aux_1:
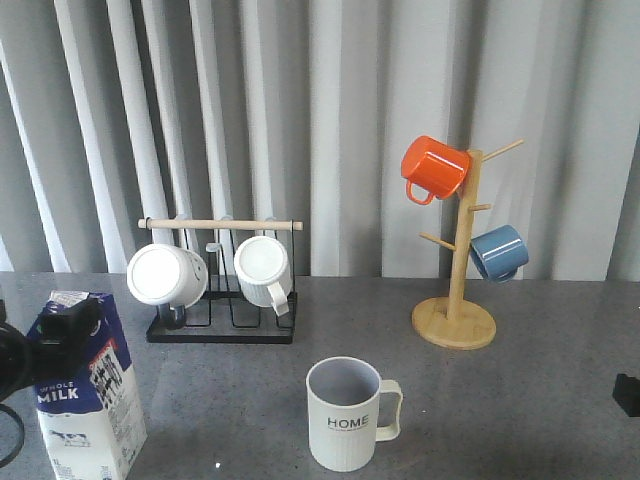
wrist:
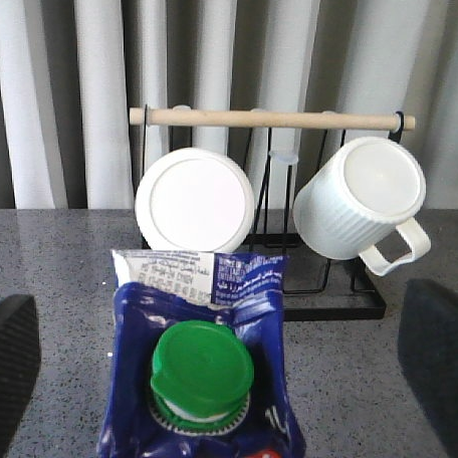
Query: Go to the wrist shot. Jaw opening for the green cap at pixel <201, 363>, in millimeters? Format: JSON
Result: {"result_mm": 30}
